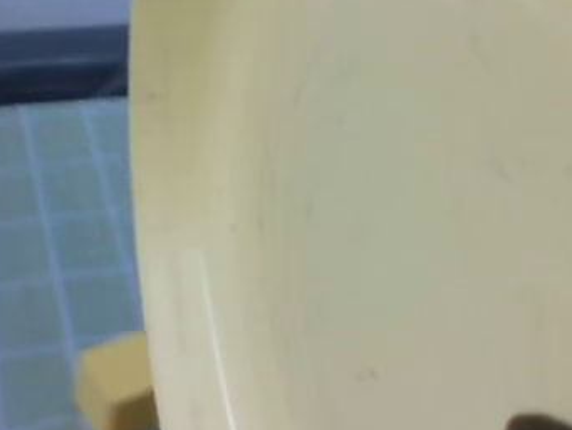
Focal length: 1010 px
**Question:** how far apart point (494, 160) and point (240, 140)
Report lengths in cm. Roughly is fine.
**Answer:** 10 cm

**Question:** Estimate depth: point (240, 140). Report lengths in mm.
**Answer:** 234 mm

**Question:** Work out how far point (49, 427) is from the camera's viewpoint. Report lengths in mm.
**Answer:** 442 mm

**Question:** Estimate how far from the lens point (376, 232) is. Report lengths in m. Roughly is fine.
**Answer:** 0.18 m

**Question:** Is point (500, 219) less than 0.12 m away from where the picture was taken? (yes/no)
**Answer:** no

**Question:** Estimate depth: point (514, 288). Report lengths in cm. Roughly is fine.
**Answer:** 14 cm

